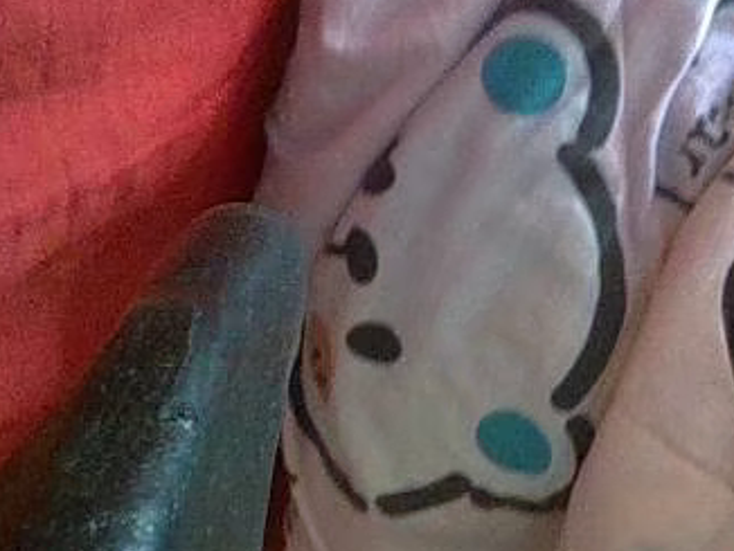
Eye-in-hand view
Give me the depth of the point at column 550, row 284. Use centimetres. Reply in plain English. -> The estimated depth of the point at column 550, row 284 from the camera is 30.1 cm.
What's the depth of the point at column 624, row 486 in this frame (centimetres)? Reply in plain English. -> The point at column 624, row 486 has a depth from the camera of 29.1 cm.
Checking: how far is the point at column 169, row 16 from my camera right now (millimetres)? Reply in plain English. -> The point at column 169, row 16 is at a depth of 250 mm.
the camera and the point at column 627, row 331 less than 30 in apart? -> yep
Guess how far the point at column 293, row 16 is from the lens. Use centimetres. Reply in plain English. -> The depth of the point at column 293, row 16 is 31.7 cm.
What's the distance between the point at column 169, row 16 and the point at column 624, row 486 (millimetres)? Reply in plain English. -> The real-world distance between the point at column 169, row 16 and the point at column 624, row 486 is approximately 199 mm.
